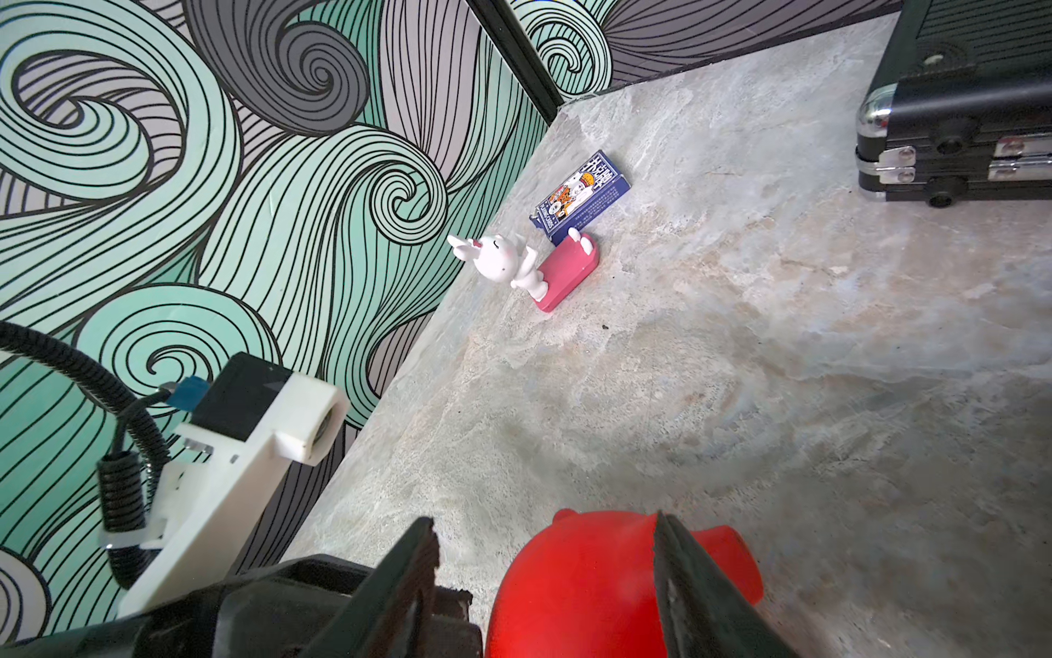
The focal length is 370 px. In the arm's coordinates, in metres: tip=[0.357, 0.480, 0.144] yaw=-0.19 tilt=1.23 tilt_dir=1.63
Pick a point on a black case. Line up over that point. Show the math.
Black case: pixel (955, 113)
Spot straight below the gripper: (695, 593)
Offset right in the picture ≈ 0.170 m
Offset up in the picture ≈ 0.148 m
Picture right, in the arm's axes = (cos(yaw), sin(yaw)) = (cos(-0.19), sin(-0.19)) = (0.982, -0.189)
Picture up, in the arm's axes = (-sin(yaw), cos(yaw)) = (0.189, 0.982)
Move = offset right * picture right + offset up * picture up = 0.170 * (0.982, -0.189) + 0.148 * (0.189, 0.982) = (0.195, 0.113) m
Target = tip + move = (0.357, 0.480) + (0.195, 0.113) = (0.552, 0.593) m
Distance to move = sqrt(0.195^2 + 0.113^2) = 0.225 m
Lined up already (within 0.02 m)? 0.225 >= 0.02, so no
